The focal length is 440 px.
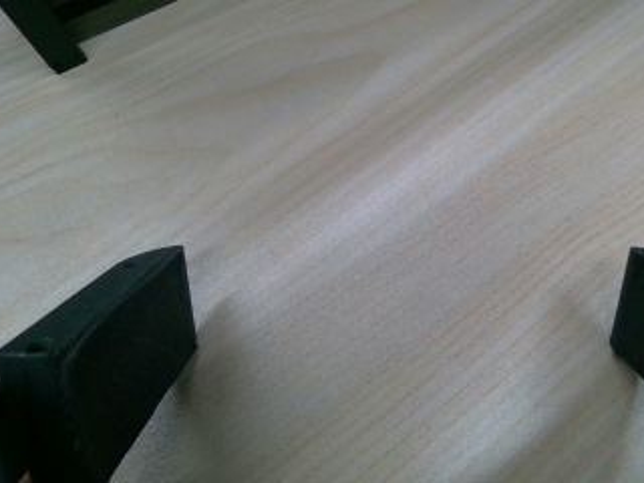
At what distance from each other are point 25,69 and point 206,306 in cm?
13.4

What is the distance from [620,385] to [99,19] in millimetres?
247

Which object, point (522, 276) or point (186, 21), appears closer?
point (522, 276)

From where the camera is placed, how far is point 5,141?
175 millimetres

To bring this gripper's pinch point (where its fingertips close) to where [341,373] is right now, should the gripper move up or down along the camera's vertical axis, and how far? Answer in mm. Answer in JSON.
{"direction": "down", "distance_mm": 32}

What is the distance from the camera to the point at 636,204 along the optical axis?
14.3 cm

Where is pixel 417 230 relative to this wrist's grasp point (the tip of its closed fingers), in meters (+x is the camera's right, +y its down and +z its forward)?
(0.013, -0.011, 0.036)

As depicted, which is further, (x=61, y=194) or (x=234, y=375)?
(x=61, y=194)

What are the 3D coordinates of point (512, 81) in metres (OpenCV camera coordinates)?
(0.077, -0.065, 0.170)

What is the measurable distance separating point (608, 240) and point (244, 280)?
123 mm

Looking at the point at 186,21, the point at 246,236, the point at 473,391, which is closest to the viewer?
the point at 473,391

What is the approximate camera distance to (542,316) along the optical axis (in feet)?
0.431

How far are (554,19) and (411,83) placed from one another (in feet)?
0.248

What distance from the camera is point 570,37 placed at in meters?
0.178

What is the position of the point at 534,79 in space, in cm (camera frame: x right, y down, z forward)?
(8.6, -6.6, 17.0)

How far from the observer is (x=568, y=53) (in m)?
0.174

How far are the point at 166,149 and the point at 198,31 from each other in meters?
0.063

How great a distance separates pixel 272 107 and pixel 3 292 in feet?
0.362

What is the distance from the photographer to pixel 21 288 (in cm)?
15.0

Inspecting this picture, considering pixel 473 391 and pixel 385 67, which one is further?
pixel 385 67

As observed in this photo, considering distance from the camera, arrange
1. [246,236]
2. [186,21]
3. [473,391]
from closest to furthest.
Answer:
[473,391] → [246,236] → [186,21]

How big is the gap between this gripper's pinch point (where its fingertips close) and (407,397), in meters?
0.041

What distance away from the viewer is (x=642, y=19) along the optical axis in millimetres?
180

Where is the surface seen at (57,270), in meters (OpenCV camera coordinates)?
(-0.086, 0.010, 0.152)

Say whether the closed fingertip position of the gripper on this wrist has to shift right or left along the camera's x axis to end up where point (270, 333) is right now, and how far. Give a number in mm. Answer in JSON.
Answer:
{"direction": "left", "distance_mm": 36}

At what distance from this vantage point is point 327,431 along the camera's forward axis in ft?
0.404

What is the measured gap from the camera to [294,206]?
157 mm
